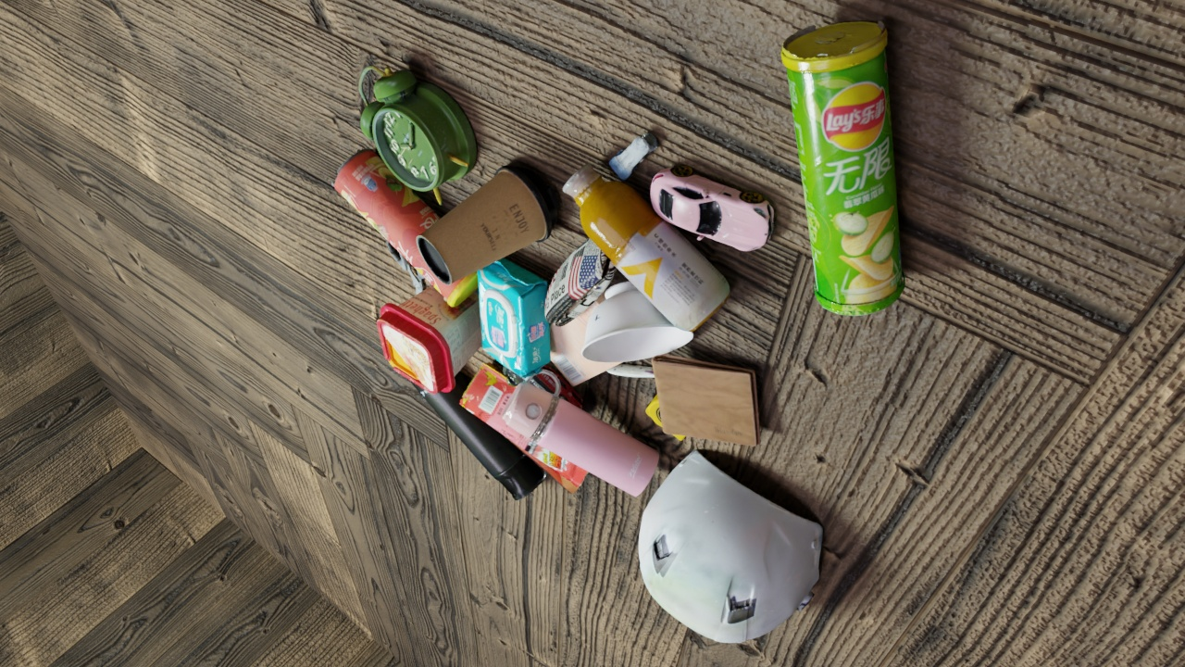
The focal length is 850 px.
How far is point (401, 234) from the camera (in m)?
1.024
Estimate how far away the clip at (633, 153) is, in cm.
79.6
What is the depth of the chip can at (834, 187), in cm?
64.1
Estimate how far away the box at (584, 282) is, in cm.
92.4
